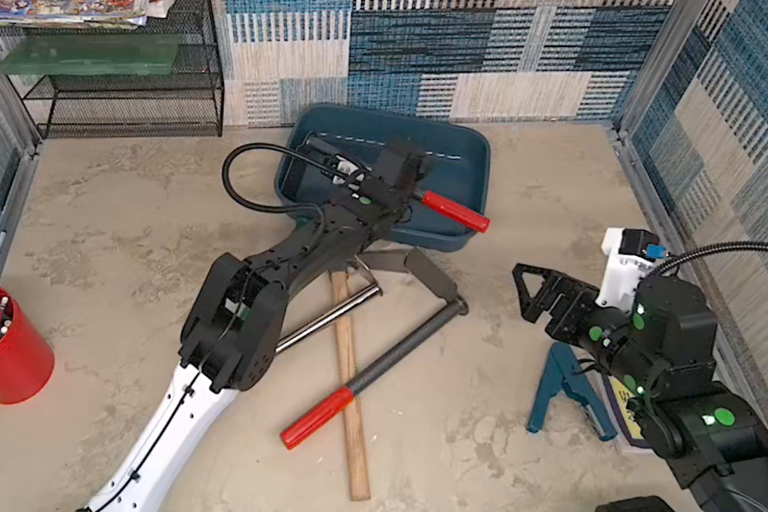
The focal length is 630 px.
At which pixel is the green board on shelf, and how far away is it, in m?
(37, 53), 1.012 m
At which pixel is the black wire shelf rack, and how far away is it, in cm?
(176, 104), 121.6 cm
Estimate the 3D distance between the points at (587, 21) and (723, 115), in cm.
26.8
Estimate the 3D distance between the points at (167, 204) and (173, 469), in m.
0.548
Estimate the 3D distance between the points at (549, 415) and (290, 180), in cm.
53.2
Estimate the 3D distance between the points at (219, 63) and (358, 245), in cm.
50.8
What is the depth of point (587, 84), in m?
1.211
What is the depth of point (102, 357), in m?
0.942
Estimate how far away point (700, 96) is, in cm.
105.3
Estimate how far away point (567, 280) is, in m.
0.680
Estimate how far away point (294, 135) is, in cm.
112.4
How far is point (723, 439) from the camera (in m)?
0.524
